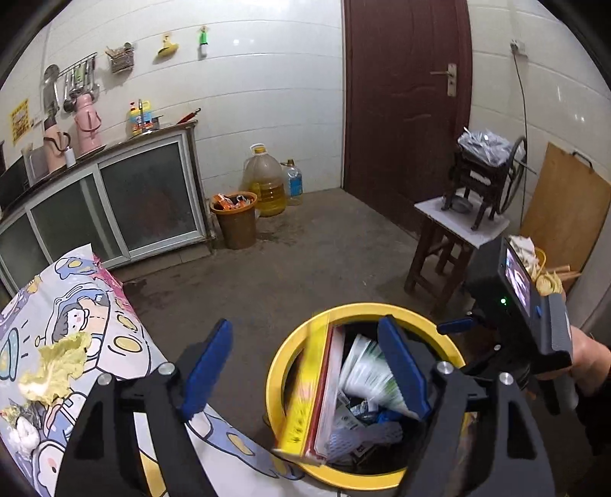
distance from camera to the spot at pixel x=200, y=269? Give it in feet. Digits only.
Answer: 3.9
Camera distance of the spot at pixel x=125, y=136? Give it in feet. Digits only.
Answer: 3.4
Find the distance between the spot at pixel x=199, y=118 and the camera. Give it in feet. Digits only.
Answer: 4.1
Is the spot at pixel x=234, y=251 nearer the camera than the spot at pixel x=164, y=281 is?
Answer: nope
